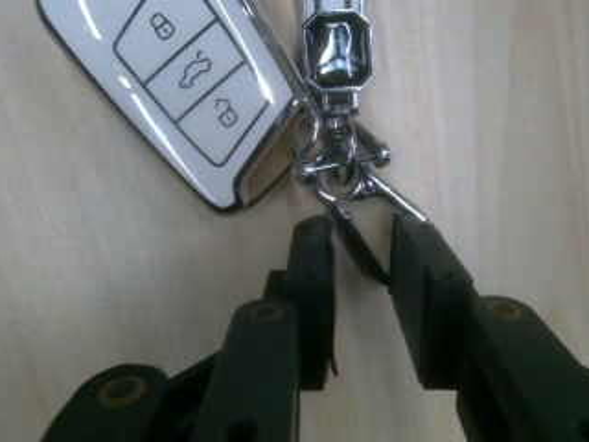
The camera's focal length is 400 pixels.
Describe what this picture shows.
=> Dark gripper fingers are positioned around the shiny metal clasp of a keychain attached to a white car key fob, on a pale wood-grain surface.
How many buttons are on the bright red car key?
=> The key is white, with three buttons.
For this photo, is the chrome clasp located at x=348, y=179 or the key located at x=183, y=87 closer to the camera?
=> The key
I'd like the distance from the camera to the fob located at x=335, y=45. Give it in centimeters.
=> Approximately 9.4 centimeters
In the actual world, the chrome clasp located at x=348, y=179 is how far from the key located at x=183, y=87 (centimeters)?
=> Approximately 4.7 centimeters
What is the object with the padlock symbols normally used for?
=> Locking and unlocking a car.
